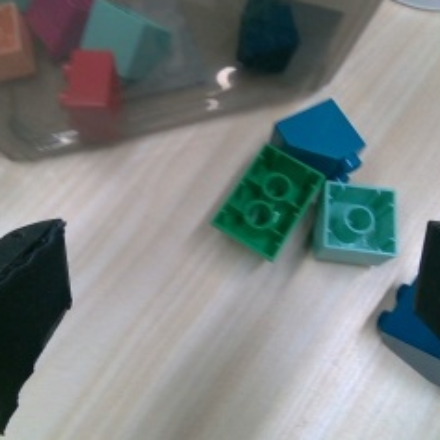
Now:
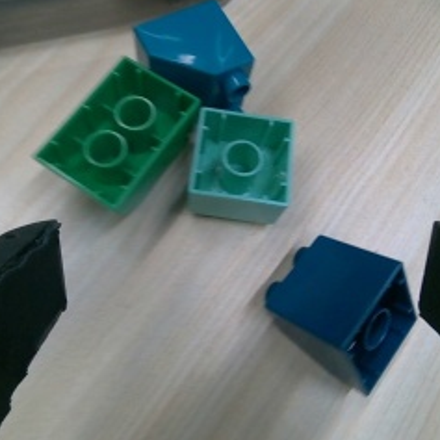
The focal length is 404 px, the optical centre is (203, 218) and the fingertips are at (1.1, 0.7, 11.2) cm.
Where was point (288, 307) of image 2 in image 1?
[400, 331]
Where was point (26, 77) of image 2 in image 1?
[177, 152]
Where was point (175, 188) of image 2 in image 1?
[300, 239]
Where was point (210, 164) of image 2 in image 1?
[332, 222]
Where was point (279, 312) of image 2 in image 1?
[393, 335]
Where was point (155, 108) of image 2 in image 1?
[291, 182]
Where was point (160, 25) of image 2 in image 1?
[294, 121]
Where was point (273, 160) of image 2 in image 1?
[378, 218]
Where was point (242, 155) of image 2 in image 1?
[357, 216]
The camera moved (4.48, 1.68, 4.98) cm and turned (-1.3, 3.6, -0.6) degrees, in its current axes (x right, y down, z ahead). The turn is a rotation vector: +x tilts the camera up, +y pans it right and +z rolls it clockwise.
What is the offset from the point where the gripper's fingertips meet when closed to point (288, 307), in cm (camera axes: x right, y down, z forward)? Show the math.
Match in image 1: (400, 331)
Lens distortion: small
Without the rotation = (400, 331) rotated by (1.3, -3.6, 0.6) degrees = (367, 320)
Shift in x = 367 - 288 = 79 px
Pixels from centre = 367 - 203 = 164 px
Depth = (focal length × move right - pixels from centre × move ahead) / shift = (404 × 4.48 - 164 × 4.98) / 79 = (1809.92 - 816.72) / 79 = 993.2 / 79 = 12.6 cm
Right of the camera = (x - centre x) × depth / focal length = (288 - 203) × 12.6 / 404 = 2.7 cm
Down from the camera = (y - centre y) × depth / focal length = (307 - 218) × 12.6 / 404 = 2.8 cm
Offset = (right, down, depth) - fingertips = (2.7, 2.8, 12.6) - (1.1, 0.7, 11.2) = (1.6, 2.1, 1.4) cm
If I closed now, would that point be between the fingertips? no
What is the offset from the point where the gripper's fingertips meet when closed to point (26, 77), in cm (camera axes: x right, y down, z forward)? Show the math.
Match in image 1: (177, 152)
Lens distortion: small
Without the rotation = (177, 152) rotated by (1.3, -3.6, 0.6) degrees = (152, 142)
Shift in x = 152 - 26 = 126 px
Pixels from centre = 152 - 203 = -51 px
Depth = (focal length × move right - pixels from centre × move ahead) / shift = (404 × 4.48 - (-51) × 4.98) / 126 = (1809.92 - (-253.98)) / 126 = 2063.9 / 126 = 16.4 cm
Right of the camera = (x - centre x) × depth / focal length = (26 - 203) × 16.4 / 404 = -7.2 cm
Down from the camera = (y - centre y) × depth / focal length = (77 - 218) × 16.4 / 404 = -5.7 cm
Offset = (right, down, depth) - fingertips = (-7.2, -5.7, 16.4) - (1.1, 0.7, 11.2) = (-8.3, -6.4, 5.2) cm
If I closed now, would that point be between the fingertips? no
